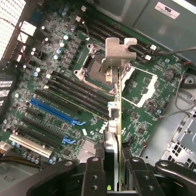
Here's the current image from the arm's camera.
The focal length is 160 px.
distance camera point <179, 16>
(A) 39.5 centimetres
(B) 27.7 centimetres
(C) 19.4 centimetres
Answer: (C) 19.4 centimetres
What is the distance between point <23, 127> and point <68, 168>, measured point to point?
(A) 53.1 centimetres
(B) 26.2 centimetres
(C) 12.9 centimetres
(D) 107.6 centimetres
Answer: (B) 26.2 centimetres
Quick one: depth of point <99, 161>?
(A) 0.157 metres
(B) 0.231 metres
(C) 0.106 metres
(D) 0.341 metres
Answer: (C) 0.106 metres
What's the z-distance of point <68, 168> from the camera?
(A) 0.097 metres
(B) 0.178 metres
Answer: (A) 0.097 metres
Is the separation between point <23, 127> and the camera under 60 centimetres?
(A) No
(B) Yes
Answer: (B) Yes
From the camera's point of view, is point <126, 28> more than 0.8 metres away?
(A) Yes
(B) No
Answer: (B) No
